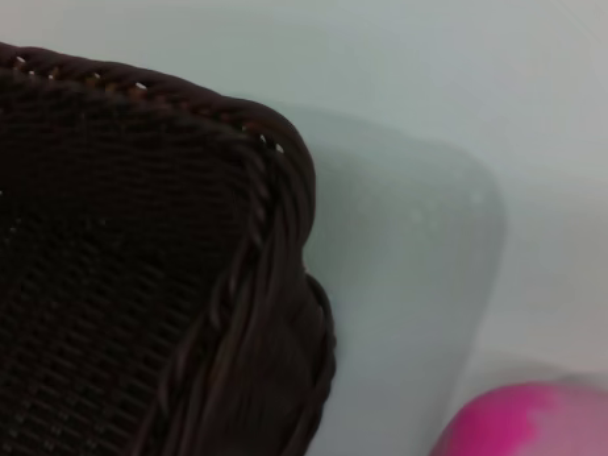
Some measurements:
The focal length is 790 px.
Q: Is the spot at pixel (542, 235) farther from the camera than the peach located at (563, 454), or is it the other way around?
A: the spot at pixel (542, 235)
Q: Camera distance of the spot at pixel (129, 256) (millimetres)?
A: 334 mm
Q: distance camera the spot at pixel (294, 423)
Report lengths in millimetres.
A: 250 mm
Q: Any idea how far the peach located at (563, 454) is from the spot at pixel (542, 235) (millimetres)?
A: 83 mm
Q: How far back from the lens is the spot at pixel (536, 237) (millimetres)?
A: 262 mm
